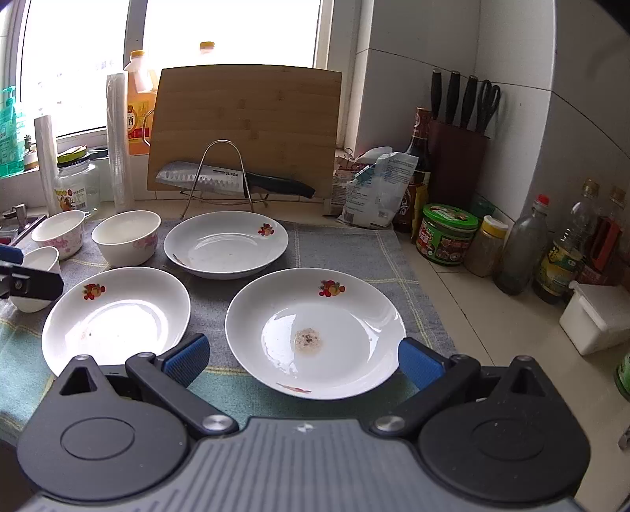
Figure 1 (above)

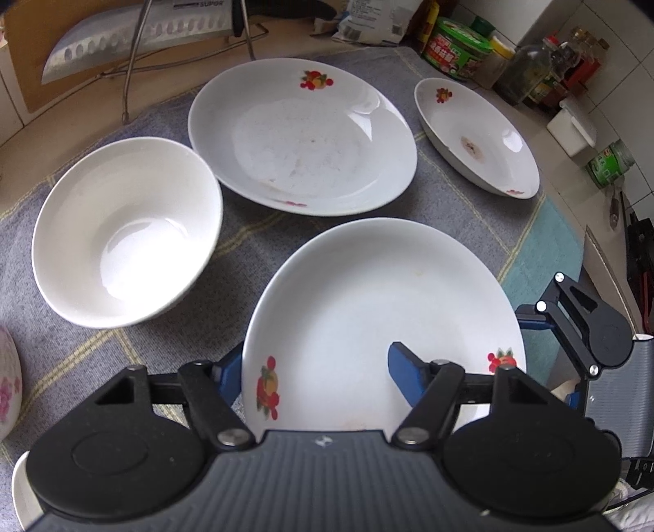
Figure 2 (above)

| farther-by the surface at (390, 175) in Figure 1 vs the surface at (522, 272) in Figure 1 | 10.4 centimetres |
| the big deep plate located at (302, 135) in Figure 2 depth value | 23.8 centimetres |
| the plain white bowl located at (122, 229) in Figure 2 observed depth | 16.5 centimetres |
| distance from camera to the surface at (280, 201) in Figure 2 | 19.7 centimetres |
